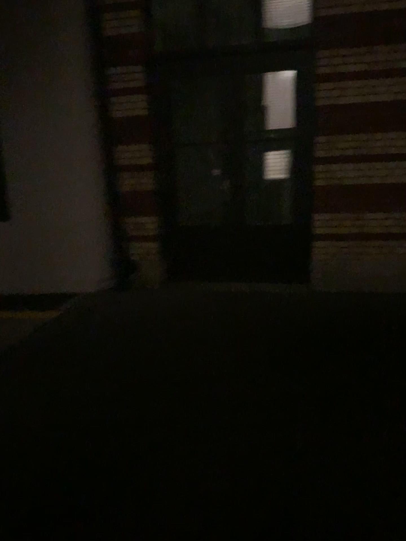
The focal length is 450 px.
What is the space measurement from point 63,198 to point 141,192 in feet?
2.79

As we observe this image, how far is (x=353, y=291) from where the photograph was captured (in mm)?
4648

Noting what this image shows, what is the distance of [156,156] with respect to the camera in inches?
195

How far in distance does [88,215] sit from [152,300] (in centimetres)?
121

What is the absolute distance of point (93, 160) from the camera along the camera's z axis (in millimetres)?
4895

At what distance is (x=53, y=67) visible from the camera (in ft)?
15.3

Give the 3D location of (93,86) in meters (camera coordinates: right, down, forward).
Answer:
(-1.14, -1.85, 4.71)

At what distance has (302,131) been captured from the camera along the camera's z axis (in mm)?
4699

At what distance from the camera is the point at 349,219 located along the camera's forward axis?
459 cm

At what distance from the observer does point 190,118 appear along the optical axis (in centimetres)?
495

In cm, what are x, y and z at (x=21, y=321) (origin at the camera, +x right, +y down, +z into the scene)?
(-173, 54, 432)

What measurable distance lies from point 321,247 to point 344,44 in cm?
195

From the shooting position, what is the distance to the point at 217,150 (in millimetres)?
4977

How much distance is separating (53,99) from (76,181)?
0.87 meters

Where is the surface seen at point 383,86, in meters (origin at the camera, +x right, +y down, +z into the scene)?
(1.69, -1.66, 4.22)

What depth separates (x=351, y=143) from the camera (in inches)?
174
